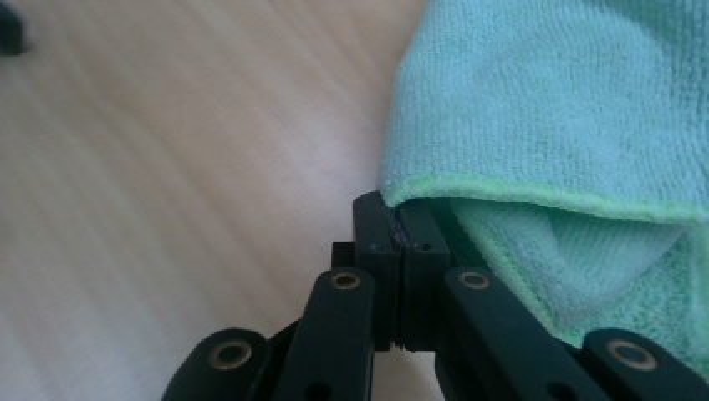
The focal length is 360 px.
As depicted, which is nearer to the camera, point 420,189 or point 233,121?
point 420,189

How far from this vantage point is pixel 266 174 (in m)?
0.14

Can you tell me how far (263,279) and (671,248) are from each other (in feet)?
0.41

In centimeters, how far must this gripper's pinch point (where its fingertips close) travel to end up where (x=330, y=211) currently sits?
2.8

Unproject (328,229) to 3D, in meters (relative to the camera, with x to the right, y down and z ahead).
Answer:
(-0.009, 0.011, 0.132)

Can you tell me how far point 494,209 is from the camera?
0.10 m

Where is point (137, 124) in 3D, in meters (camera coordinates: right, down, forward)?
(-0.093, -0.032, 0.155)

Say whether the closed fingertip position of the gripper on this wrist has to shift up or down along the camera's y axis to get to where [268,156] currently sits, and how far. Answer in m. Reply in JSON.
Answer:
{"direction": "up", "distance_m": 0.024}

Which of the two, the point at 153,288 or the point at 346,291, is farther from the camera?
the point at 153,288

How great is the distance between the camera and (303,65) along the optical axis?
16.3 cm

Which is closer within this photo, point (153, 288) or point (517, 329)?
point (517, 329)

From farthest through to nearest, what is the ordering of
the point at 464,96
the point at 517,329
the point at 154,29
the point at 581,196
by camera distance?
the point at 154,29
the point at 464,96
the point at 581,196
the point at 517,329

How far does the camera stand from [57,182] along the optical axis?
14.6 centimetres

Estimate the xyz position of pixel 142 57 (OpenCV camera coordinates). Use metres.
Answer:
(-0.099, -0.067, 0.170)

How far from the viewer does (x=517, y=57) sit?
0.439 feet

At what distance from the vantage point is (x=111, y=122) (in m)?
0.16

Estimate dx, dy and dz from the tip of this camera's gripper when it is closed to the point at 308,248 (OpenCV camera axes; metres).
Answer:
(-0.025, 0.011, 0.017)

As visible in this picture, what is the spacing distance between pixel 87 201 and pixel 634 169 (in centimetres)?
18.7

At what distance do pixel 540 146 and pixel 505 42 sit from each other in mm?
62

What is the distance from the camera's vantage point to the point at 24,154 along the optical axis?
0.15 meters

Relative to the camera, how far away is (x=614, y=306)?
99mm

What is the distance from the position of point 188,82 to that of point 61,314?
10.4 centimetres

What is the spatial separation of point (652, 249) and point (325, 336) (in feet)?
0.31

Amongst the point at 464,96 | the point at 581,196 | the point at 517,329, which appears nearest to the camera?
the point at 517,329

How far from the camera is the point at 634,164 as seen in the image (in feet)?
0.34

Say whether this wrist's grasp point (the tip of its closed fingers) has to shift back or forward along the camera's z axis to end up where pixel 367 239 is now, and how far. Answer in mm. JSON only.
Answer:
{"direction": "back", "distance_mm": 32}

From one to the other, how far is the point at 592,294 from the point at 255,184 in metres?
0.11
